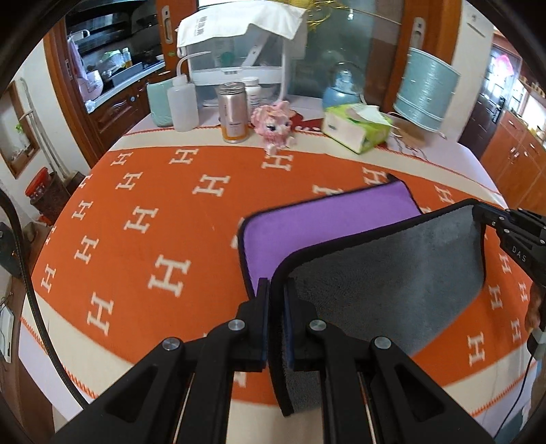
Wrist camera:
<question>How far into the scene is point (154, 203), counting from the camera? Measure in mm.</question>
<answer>It's about 284 mm away.</answer>
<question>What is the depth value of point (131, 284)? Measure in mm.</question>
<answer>211 mm.</answer>
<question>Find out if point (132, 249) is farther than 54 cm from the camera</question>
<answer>nope</answer>
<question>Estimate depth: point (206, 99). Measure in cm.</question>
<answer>About 47.3 cm.</answer>
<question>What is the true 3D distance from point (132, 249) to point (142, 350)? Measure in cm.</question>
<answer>Roughly 13.3 cm.</answer>
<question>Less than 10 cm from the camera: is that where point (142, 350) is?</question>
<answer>nope</answer>
